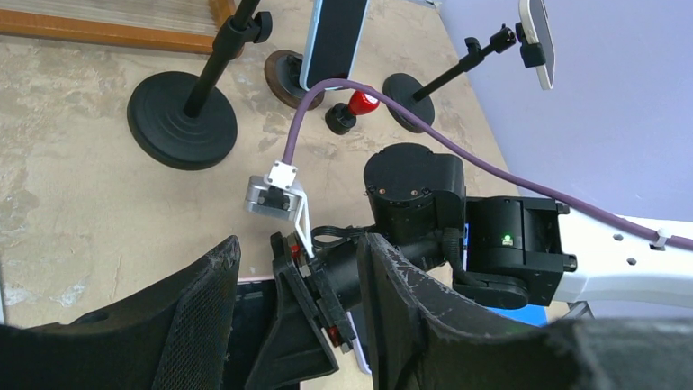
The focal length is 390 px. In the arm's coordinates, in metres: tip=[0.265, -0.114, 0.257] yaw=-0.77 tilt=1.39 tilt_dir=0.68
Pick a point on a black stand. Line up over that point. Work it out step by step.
Black stand: pixel (182, 119)
Going straight down, the gripper lands at: (155, 327)
Offset right in the picture ≈ -0.021 m (measured in the arm's xy plane; from this camera angle, the point appears right of the landing spot)
Offset up in the picture ≈ 0.193 m
Picture right, in the arm's axes = (cos(yaw), sin(yaw)) = (cos(-0.77), sin(-0.77)) = (0.718, -0.696)
Picture up, in the arm's axes = (-sin(yaw), cos(yaw)) = (0.696, 0.718)
Move = offset right × picture right + offset up × picture up = -0.021 × (0.718, -0.696) + 0.193 × (0.696, 0.718) = (0.119, 0.153) m
New position = tip + move = (0.265, -0.114) + (0.119, 0.153) = (0.384, 0.039) m
Distance to move = √(0.119² + 0.153²) = 0.194 m
Lined up before the move (within 0.02 m)? 0.194 ≥ 0.02, so no
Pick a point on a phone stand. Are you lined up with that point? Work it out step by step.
Phone stand: pixel (283, 66)
Going straight down, the gripper lands at: (155, 327)
Offset right in the picture ≈ 0.088 m
Offset up in the picture ≈ 0.335 m
Picture right, in the arm's axes = (cos(yaw), sin(yaw)) = (cos(-0.77), sin(-0.77)) = (0.718, -0.696)
Picture up, in the arm's axes = (-sin(yaw), cos(yaw)) = (0.696, 0.718)
Move = offset right × picture right + offset up × picture up = 0.088 × (0.718, -0.696) + 0.335 × (0.696, 0.718) = (0.296, 0.179) m
New position = tip + move = (0.265, -0.114) + (0.296, 0.179) = (0.561, 0.065) m
Distance to move = √(0.296² + 0.179²) = 0.346 m
Lined up (within 0.02 m)? 0.346 ≥ 0.02, so no
